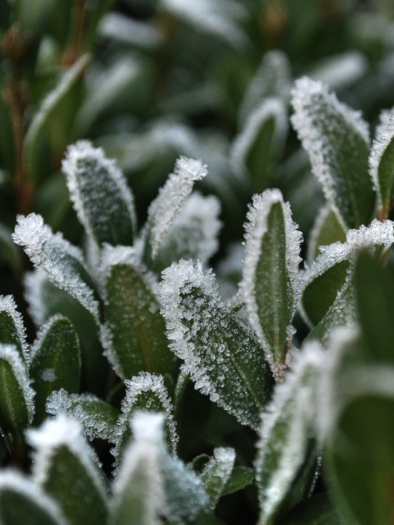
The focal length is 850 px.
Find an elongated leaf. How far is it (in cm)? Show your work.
Position in the image: (272, 276)
Endpoints: (269, 190), (276, 379)
Size in the image = √((276 − 269)² + (379 − 190)²) = 189 px
Real size ≈ 2.0 cm
Depth = focal length × real size / size in the image = 850 × 2.0 / 189 = 9.0 cm
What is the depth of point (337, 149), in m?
0.106
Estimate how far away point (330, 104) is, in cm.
10.7
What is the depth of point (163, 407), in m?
0.093
